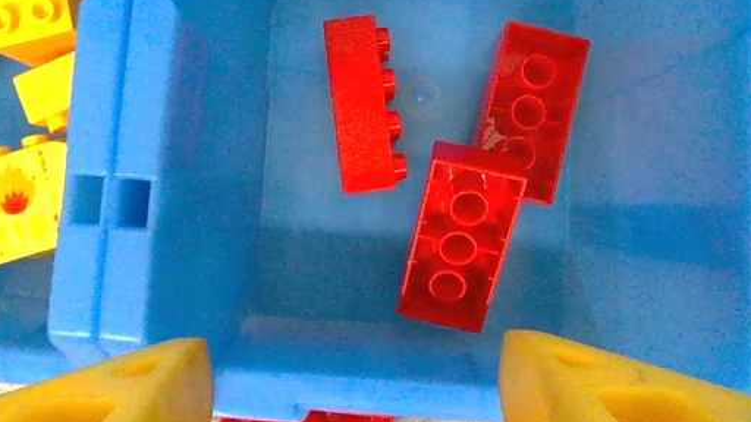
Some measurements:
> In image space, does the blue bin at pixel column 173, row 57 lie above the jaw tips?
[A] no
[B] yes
[B]
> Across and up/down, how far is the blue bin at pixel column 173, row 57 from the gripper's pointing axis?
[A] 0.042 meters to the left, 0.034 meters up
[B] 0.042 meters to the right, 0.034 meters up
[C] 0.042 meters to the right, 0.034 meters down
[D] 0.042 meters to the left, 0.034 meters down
[A]
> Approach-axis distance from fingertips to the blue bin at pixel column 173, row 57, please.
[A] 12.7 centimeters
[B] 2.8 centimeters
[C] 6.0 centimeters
[C]
